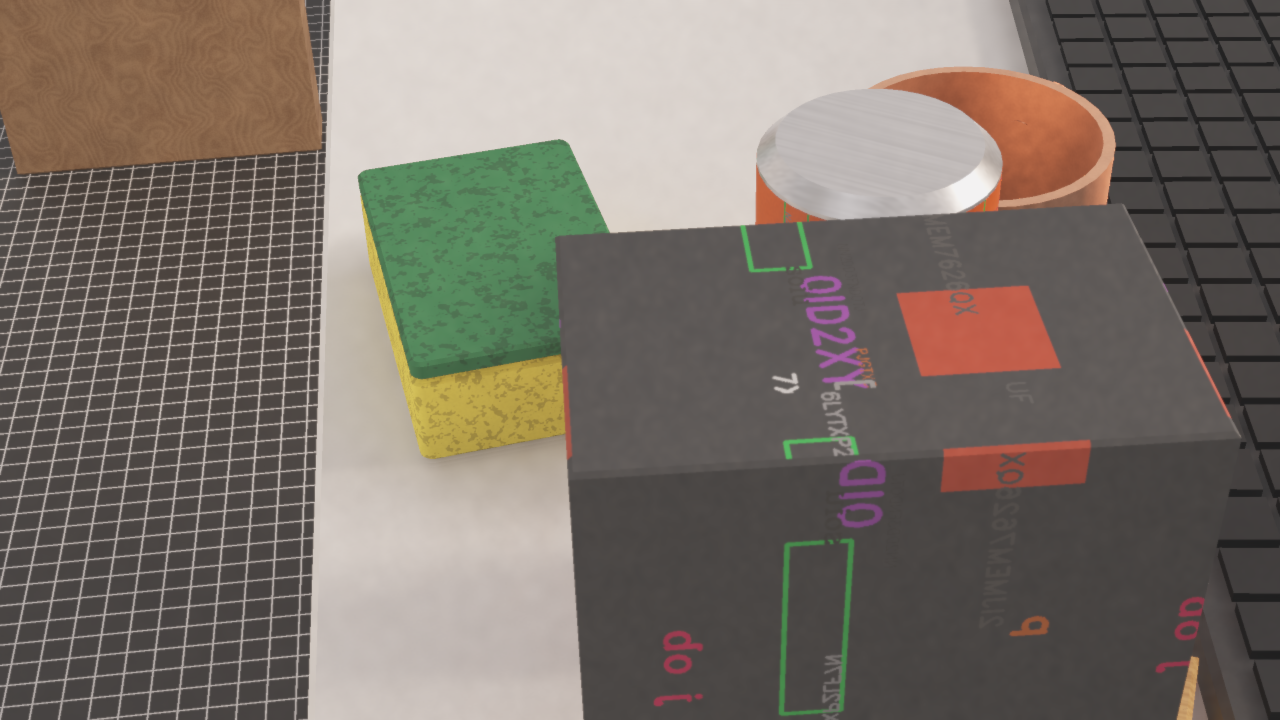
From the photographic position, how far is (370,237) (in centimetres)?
56.8

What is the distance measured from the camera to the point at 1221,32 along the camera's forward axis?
0.676 metres

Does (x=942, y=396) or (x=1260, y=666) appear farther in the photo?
(x=1260, y=666)

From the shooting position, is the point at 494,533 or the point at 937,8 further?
the point at 937,8

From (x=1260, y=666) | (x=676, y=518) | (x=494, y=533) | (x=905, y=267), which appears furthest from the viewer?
(x=494, y=533)

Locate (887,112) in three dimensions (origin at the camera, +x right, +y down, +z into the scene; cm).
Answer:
(5.5, -5.5, 40.7)

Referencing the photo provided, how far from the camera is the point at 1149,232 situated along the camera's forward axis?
1.884ft

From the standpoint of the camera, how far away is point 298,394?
1645mm

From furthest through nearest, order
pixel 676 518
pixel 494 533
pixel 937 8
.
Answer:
pixel 937 8 → pixel 494 533 → pixel 676 518

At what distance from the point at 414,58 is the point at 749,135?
0.462ft

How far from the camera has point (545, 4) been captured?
0.743 metres

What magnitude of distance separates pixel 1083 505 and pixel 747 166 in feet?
1.235

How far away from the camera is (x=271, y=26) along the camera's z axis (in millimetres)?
1878

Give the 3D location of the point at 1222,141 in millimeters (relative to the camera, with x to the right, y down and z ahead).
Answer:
(195, -73, 616)

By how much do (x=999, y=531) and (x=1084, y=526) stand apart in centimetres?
1.3

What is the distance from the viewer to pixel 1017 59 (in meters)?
0.698

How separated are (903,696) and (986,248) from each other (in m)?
0.076

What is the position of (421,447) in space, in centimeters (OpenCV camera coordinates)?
(-6.2, 2.5, 51.9)

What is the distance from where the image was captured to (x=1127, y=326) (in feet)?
0.960

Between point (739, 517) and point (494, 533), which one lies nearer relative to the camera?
point (739, 517)

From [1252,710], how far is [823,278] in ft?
0.617

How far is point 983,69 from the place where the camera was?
511 millimetres
